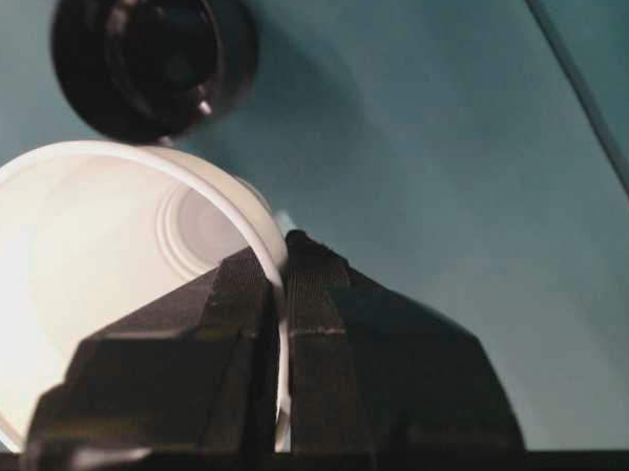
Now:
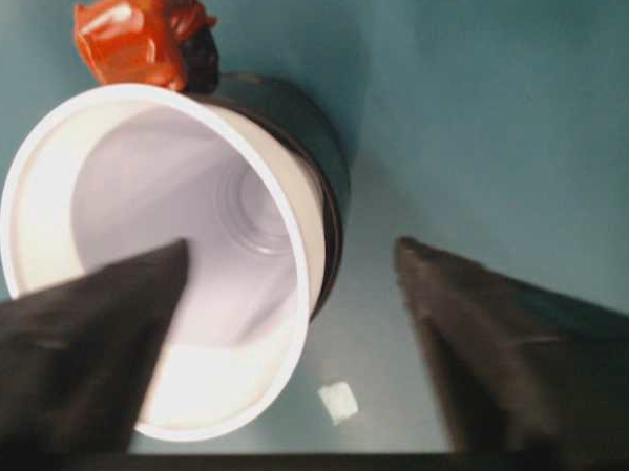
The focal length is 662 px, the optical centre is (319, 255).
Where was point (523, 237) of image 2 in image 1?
[402, 88]
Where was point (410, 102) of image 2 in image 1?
out of view
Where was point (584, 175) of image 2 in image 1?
[436, 34]
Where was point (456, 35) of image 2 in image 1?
out of view
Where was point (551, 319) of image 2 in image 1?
on the gripper
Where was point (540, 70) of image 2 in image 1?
out of view
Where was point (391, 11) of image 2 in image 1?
out of view
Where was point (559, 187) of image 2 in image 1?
[420, 46]
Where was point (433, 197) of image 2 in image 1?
[332, 67]
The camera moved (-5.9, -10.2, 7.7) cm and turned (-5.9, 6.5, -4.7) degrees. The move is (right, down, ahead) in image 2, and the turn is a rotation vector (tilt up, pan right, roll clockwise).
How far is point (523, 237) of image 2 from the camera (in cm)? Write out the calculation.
In image 1: (402, 88)
Lens distortion: small
Without the rotation = (402, 88) rotated by (5.9, -6.5, 4.7) degrees = (344, 20)
Disparity in y = 20 - 237 = -217 px
Pixels from centre = 20 - 255 = -235 px
Depth = (focal length * move down - pixels from centre * move ahead) / disparity = (662 * (-10.2) - (-235) * 7.7) / (-217) = (-6752.4 - (-1809.5)) / (-217) = -4942.9 / (-217) = 22.8 cm
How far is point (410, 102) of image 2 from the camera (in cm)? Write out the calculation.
In image 1: out of view, so can't triangulate
Depth by eye ≈ 21.4 cm
